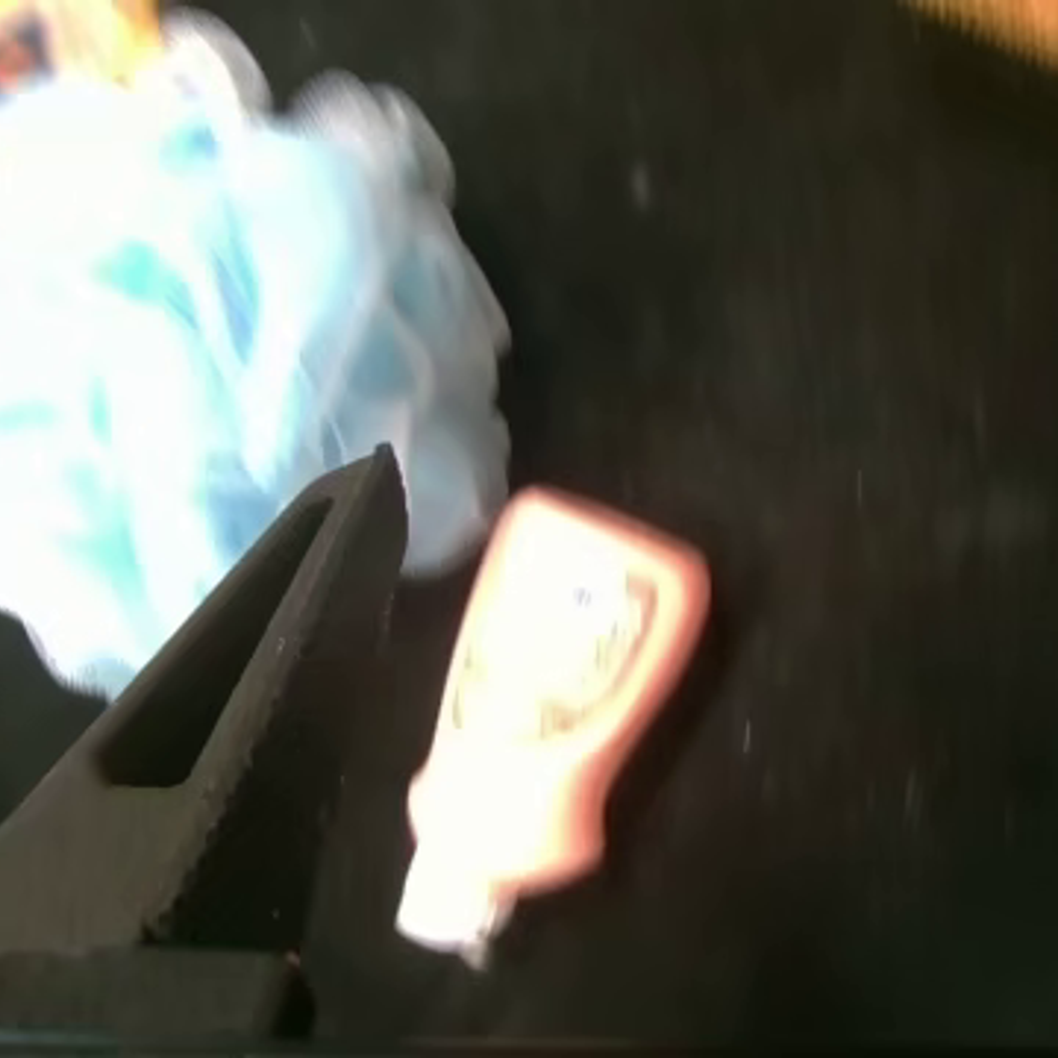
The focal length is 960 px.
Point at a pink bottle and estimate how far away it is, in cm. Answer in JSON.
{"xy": [589, 606], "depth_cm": 22.5}
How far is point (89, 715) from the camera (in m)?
0.29
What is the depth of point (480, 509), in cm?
23.6
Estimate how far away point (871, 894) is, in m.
0.22
